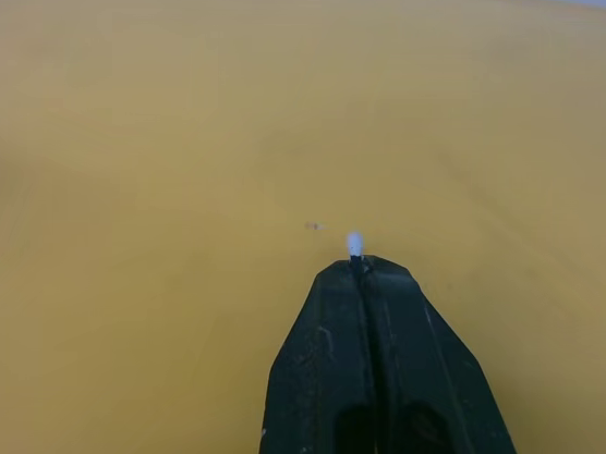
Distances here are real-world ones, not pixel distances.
What's the distance between the spot at pixel (437, 343) and the spot at pixel (437, 155)?
=> Approximately 83 mm.
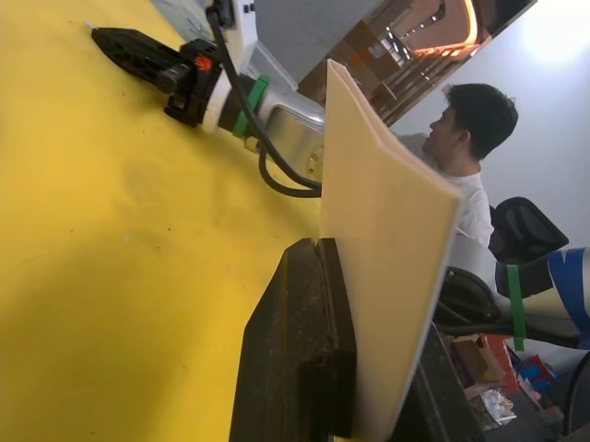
What's the distance between the spot at pixel (124, 68) and the spot at pixel (538, 264)?
=> Approximately 378 mm.
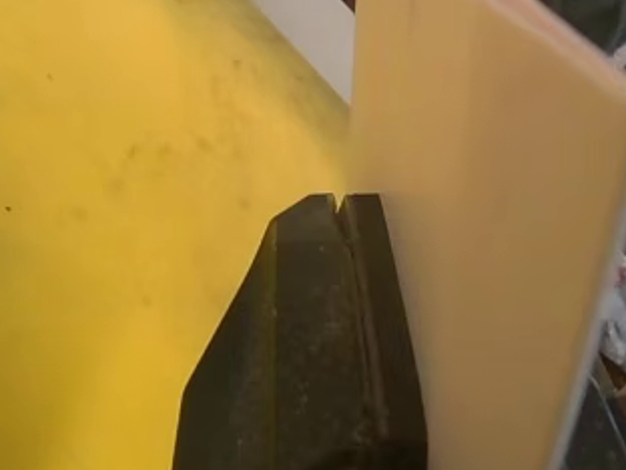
What's the distance between the spot at pixel (59, 406) and the spot at pixel (51, 159)?
=> Approximately 77 mm.
